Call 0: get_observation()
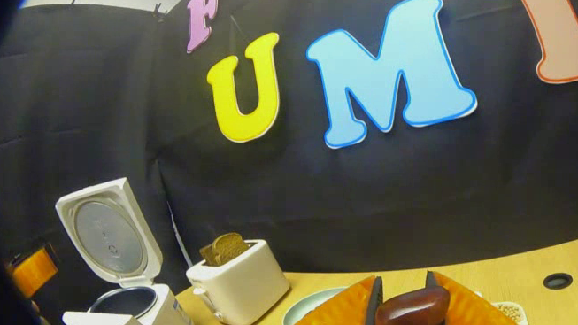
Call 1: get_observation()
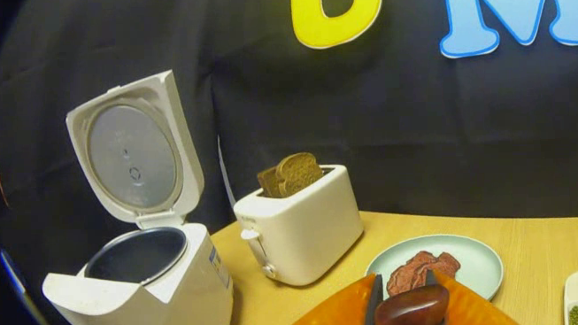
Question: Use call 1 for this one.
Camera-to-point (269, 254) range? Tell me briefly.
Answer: 447 mm from the camera.

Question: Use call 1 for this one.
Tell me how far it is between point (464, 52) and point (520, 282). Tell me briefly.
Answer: About 449 mm, straight-line.

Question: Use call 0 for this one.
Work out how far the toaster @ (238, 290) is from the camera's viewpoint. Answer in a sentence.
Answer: The depth is 555 mm.

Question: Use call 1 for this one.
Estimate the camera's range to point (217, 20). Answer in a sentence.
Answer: I'd estimate 964 mm.

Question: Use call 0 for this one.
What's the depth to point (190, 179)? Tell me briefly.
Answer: Roughly 1025 mm from the viewpoint.

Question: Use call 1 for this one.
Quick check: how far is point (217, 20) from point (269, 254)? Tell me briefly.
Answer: ~970 mm

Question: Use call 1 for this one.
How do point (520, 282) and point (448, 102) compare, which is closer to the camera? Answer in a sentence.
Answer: Point (520, 282) sits closer.

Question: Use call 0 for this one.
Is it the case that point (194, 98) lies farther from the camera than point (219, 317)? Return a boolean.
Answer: true

